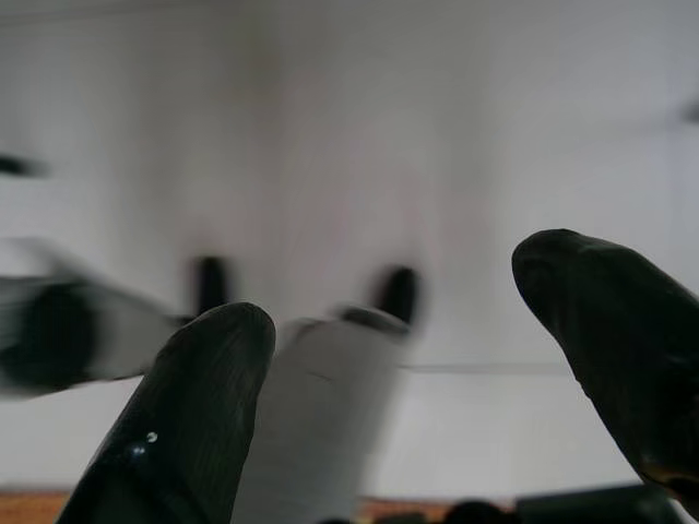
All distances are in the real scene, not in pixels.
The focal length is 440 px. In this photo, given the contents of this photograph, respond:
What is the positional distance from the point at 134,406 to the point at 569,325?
7.5 cm

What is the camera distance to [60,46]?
0.789 meters

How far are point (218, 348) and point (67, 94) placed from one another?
90.1cm

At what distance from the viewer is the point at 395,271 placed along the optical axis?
2.007 feet

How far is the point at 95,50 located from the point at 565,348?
36.97 inches

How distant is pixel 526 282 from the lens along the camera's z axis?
9.7cm

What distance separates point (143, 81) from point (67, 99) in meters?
0.140

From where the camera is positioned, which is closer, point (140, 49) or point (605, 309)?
point (605, 309)

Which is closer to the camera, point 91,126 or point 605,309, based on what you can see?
point 605,309

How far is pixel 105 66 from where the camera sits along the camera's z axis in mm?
781

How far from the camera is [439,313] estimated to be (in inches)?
23.41

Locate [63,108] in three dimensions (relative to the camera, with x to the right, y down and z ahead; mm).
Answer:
(-504, -261, 775)

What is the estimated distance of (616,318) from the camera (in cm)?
6.9

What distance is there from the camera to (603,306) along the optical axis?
0.072m

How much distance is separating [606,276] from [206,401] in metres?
0.068

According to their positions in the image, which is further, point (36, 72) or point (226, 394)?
point (36, 72)

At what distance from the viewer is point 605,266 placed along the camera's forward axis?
0.075 m

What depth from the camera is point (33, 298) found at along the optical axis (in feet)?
0.864

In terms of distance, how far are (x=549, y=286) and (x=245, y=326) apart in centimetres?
6.0

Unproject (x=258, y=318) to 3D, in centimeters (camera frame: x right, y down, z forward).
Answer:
(-2.0, 1.3, 9.6)

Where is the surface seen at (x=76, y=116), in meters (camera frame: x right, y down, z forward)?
(-0.480, -0.247, 0.772)
